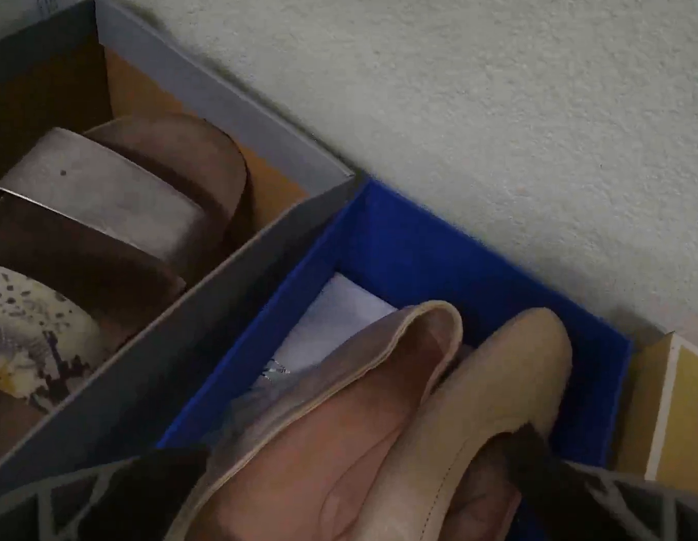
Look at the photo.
> From this vantage point, how far off is point (154, 328), in mm? A rough figure will do.
167
> Find the depth of point (501, 4). Measure in mm. A rough figure will do.
231
> How far into the scene is the open blue shoe box located at (416, 235), counting from the camera, in mm? A rough figure will do.
277
> Which is nearer to the camera, would you say: point (321, 282) or point (684, 533)?
point (684, 533)
> Q: distance between the open blue shoe box located at (416, 235) and point (85, 325), in mm? A rough figure will do.
171
